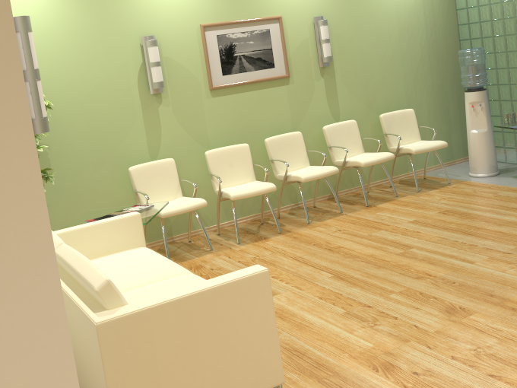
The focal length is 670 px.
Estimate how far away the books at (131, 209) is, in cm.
577.7
